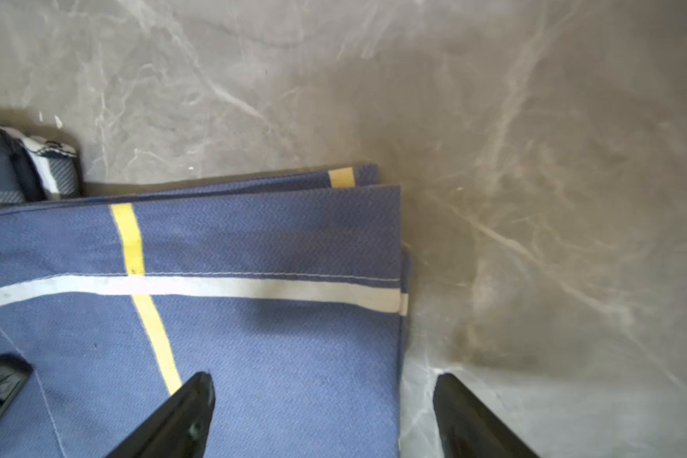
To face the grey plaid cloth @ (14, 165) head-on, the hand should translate 12.9 cm to the left and 6.3 cm up.
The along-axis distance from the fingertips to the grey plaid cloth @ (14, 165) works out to 4.9 cm.
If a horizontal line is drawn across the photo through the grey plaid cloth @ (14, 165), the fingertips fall below it.
